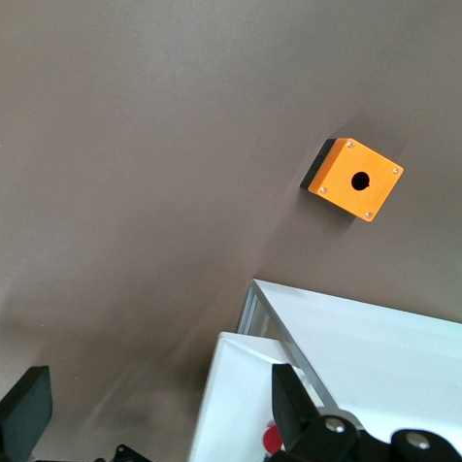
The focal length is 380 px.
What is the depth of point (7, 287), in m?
0.513
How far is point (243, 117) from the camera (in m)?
0.468
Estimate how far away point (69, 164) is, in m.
0.476
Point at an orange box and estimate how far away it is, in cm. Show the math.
Pixel: (348, 175)
Endpoints: (317, 157), (386, 196)
Span in pixels = √((386 - 317)² + (196 - 157)²) = 79 px
True span ≈ 9.5 cm
Distance from the camera = focal length · true span / span in pixels = 380 · 9.5 / 79 = 45.7 cm
